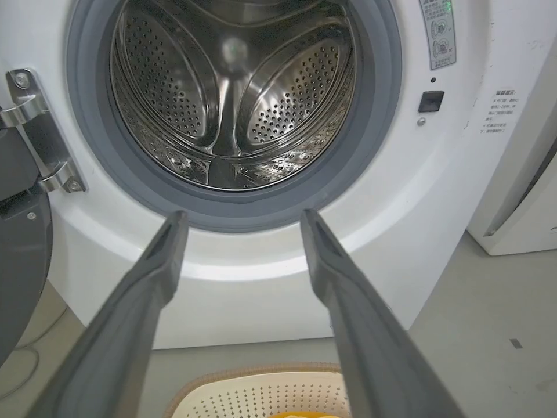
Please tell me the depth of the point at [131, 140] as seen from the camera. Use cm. Around 35.9 cm.
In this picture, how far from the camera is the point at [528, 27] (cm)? 26.0 cm.
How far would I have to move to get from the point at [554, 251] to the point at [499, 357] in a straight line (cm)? They're about 40.1 cm apart.
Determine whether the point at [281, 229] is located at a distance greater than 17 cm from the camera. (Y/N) Y
